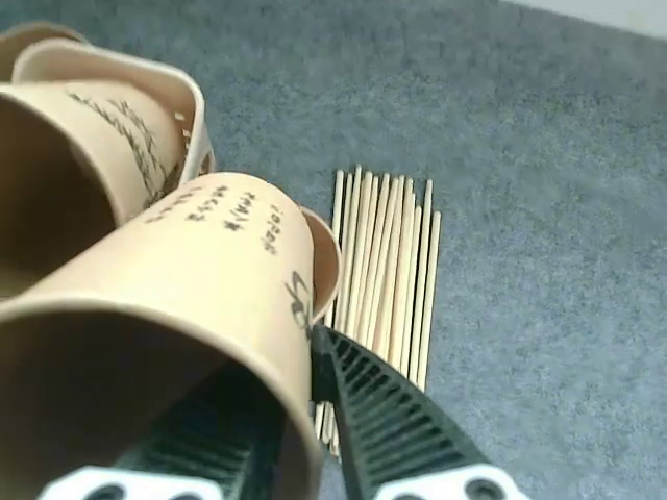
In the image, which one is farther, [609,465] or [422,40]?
[422,40]

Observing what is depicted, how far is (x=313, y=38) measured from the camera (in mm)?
384

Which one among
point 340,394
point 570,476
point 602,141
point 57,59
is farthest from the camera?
point 602,141

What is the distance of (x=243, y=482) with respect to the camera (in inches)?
3.08

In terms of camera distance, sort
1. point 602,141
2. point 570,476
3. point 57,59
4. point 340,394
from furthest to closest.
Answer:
point 602,141
point 570,476
point 57,59
point 340,394

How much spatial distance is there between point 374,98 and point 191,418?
33.0 centimetres

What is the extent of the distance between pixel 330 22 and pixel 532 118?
0.183 m

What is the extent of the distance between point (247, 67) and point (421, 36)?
14.6cm

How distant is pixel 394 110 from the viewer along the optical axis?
1.235 ft

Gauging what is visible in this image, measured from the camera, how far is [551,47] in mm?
405

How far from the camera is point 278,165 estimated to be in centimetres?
35.7

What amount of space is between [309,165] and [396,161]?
6.8 centimetres

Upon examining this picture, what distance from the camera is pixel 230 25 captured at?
379mm

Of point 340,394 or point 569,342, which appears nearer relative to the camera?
point 340,394

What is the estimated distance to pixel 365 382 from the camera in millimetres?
103

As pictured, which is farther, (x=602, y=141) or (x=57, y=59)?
(x=602, y=141)

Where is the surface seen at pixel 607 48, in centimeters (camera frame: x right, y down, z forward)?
(22.9, -17.6, 41.1)

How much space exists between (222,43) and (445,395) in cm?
31.8

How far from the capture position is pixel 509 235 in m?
0.363

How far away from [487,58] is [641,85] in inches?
5.44

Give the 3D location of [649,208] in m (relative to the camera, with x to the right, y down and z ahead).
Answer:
(0.246, -0.033, 0.381)

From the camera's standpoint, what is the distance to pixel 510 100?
0.390m

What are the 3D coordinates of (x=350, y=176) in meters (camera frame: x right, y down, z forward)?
(0.005, -0.056, 0.357)
